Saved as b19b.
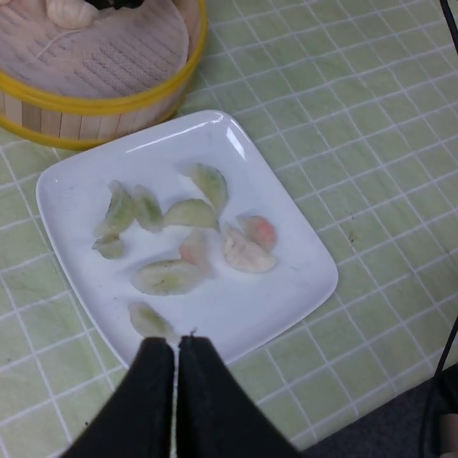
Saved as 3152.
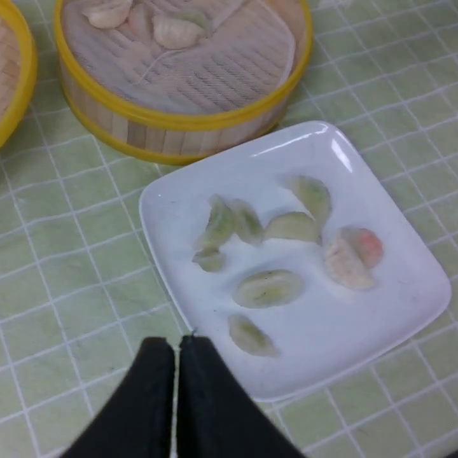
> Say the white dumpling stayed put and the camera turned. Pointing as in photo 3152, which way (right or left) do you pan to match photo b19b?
right
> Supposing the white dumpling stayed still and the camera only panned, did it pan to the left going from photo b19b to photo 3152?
yes
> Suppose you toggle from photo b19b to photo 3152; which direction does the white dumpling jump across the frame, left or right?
right
